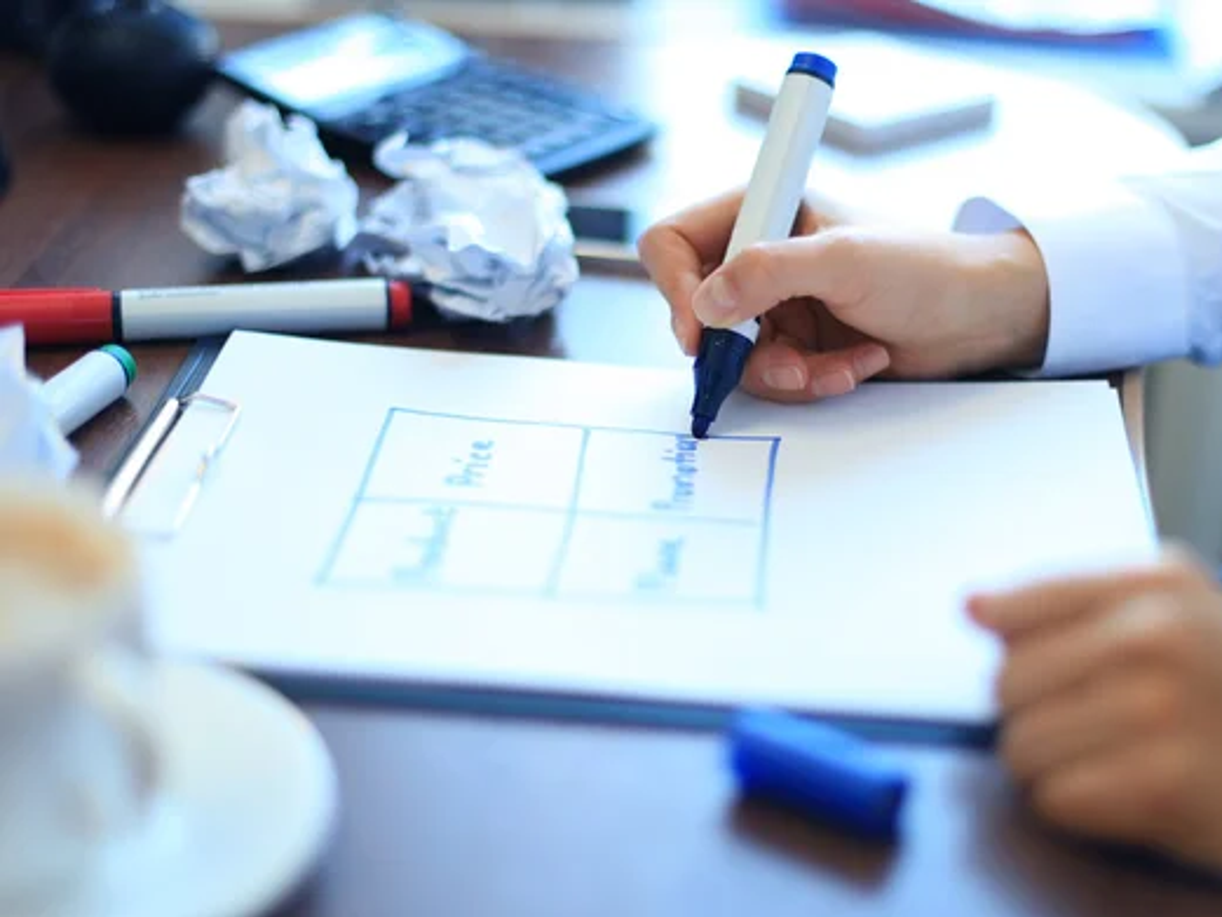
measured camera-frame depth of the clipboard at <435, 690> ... 65 centimetres
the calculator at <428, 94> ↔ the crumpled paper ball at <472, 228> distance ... 19 centimetres
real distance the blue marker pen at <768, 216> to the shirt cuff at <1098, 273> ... 12 centimetres
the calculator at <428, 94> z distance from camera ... 102 centimetres
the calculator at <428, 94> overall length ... 18 centimetres
